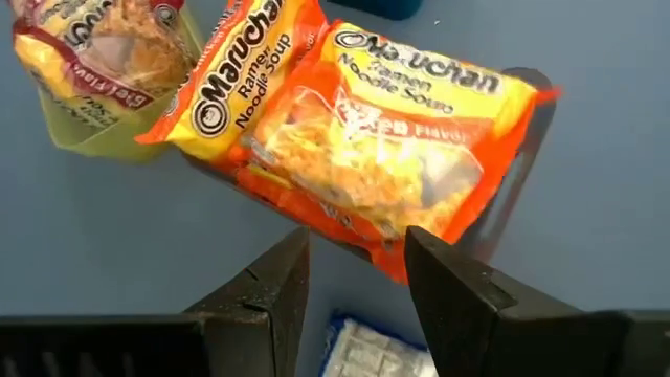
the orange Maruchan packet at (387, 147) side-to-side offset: 0.014 metres to the right
